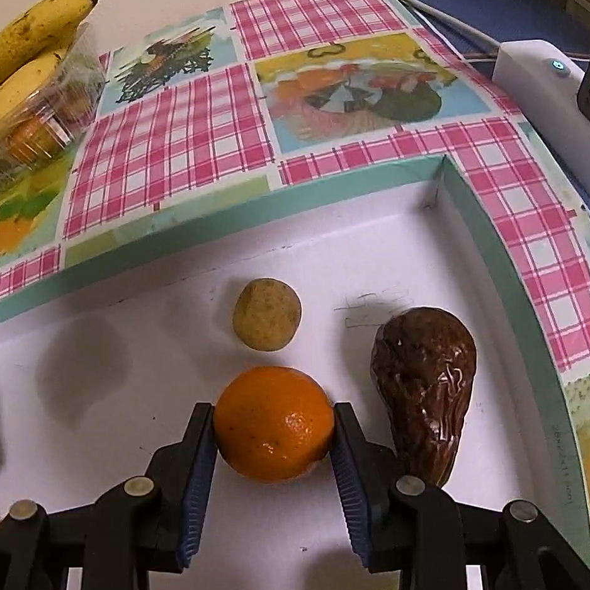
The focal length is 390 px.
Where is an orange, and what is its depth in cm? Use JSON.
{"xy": [274, 422], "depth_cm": 9.9}
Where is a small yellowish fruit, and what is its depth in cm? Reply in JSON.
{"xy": [266, 314], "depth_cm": 12.5}
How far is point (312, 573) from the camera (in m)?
0.11
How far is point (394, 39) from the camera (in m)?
0.21
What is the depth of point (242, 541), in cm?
12.0
